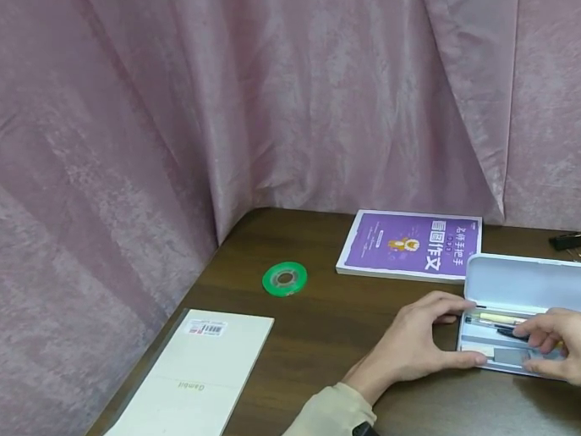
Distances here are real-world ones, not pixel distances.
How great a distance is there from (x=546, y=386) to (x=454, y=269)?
216 millimetres

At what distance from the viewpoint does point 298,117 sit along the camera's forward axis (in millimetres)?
641

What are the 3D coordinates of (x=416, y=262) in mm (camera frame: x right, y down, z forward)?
(197, 79, 622)

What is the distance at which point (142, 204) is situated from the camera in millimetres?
634

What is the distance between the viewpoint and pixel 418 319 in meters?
0.482

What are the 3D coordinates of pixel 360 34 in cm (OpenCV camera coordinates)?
(8.6, -25.2, 50.7)

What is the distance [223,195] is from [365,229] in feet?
0.790

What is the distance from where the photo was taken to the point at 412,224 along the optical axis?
0.691 m

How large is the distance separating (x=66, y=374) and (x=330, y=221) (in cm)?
45.2

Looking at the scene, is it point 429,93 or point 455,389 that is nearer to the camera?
point 455,389

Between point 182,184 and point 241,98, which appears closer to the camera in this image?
point 241,98

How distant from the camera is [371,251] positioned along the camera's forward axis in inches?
26.07

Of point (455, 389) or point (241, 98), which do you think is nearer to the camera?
point (455, 389)

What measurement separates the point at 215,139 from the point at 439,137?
324mm

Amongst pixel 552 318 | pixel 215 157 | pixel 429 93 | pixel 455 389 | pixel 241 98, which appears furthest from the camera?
pixel 215 157

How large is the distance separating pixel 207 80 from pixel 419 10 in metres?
0.279

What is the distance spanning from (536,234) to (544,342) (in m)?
0.241

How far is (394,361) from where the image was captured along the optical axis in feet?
1.495

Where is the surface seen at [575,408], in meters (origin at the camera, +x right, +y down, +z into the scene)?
(0.328, 0.249, 0.408)

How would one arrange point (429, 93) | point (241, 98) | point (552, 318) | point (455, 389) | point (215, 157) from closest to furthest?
point (552, 318), point (455, 389), point (429, 93), point (241, 98), point (215, 157)

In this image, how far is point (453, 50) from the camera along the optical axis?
0.440 m

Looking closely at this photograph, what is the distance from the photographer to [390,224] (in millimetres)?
701

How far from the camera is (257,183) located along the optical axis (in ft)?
2.408
